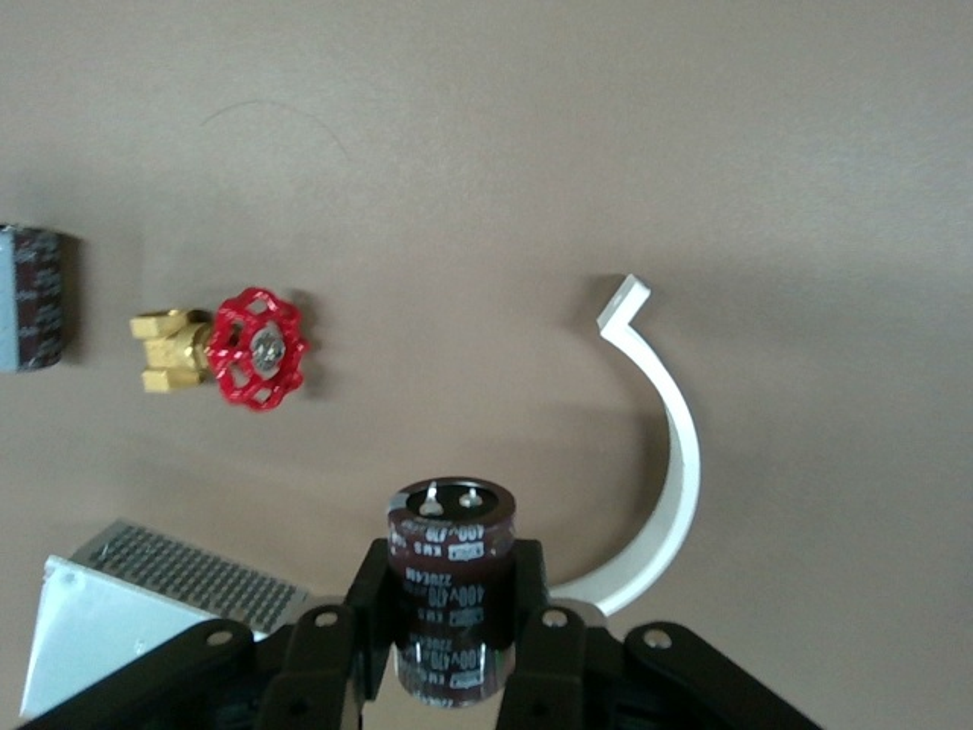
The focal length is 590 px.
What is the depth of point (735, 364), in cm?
26.4
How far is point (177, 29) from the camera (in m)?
0.243
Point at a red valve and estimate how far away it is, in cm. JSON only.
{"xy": [257, 349], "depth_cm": 23.8}
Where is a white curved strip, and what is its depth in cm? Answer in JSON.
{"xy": [686, 457], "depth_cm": 25.2}
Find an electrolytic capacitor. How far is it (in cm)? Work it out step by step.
Position in the image: (450, 586)
Edges: (401, 590), (513, 592)
Size in pixels = √((513 − 401)² + (592 − 590)²) = 112 px
Real size ≈ 2.5 cm
Depth = focal length × real size / size in pixels = 590 × 2.5 / 112 = 13.2 cm
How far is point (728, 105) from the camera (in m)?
0.237
